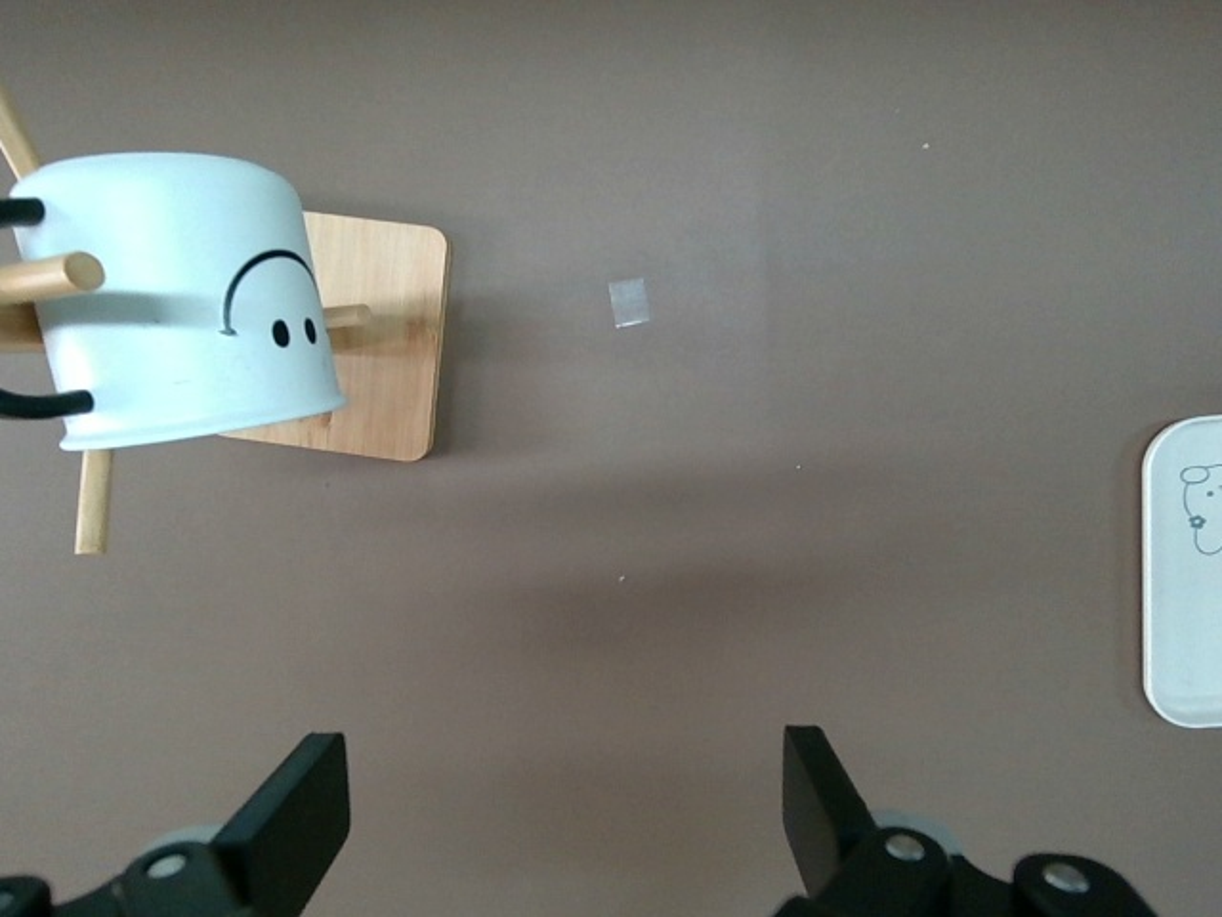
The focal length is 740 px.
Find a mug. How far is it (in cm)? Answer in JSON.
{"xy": [184, 297], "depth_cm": 23.1}
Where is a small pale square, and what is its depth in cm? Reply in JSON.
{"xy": [627, 304], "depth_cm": 50.4}
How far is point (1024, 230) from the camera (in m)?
0.482
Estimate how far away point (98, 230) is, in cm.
22.2
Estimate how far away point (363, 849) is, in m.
0.574
